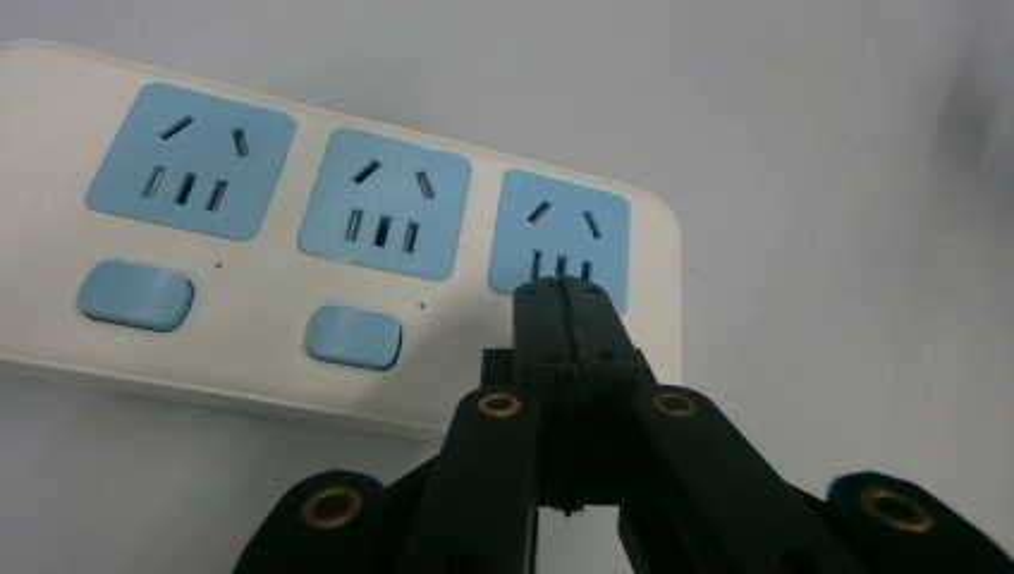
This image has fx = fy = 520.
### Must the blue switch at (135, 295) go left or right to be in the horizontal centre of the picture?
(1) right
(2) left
1

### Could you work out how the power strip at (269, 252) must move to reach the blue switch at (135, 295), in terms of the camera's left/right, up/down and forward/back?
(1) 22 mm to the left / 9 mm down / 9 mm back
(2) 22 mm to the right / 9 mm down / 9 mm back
1

